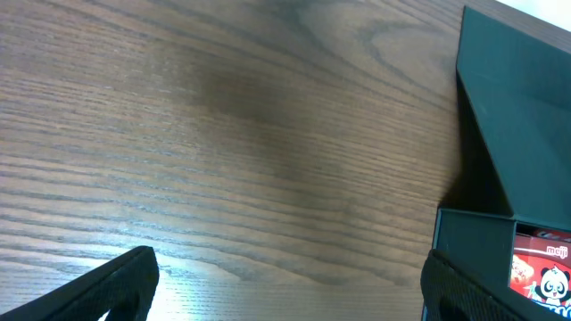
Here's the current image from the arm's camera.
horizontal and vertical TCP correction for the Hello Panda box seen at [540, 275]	8.4 inches to the right, 4.8 inches down
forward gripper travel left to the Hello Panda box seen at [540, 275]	4.1 inches
